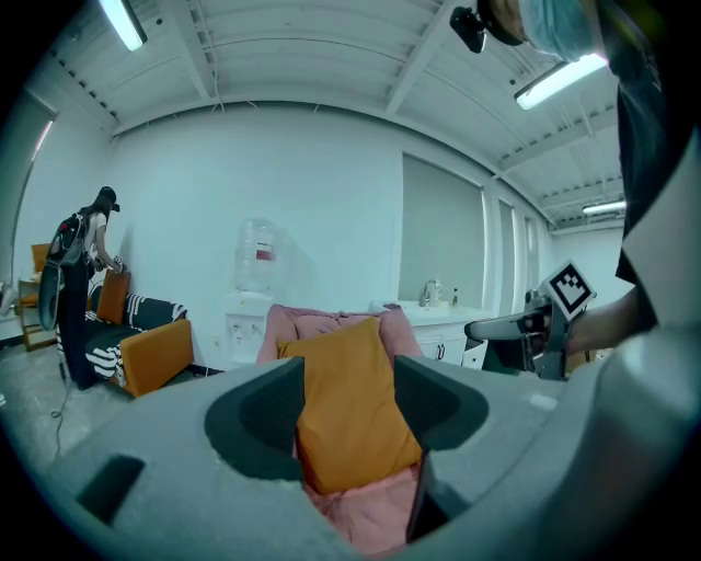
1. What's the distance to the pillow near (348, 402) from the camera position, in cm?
The depth is 41.4 cm.
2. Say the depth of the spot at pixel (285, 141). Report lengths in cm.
Roughly 125.2 cm from the viewpoint.
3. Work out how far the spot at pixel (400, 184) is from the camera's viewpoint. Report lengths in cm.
I'd say 150.3 cm.
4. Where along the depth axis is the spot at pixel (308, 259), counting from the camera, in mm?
Estimated at 1302 mm.
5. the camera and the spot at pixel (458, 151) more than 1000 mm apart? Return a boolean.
true
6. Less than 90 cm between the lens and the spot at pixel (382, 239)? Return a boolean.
false
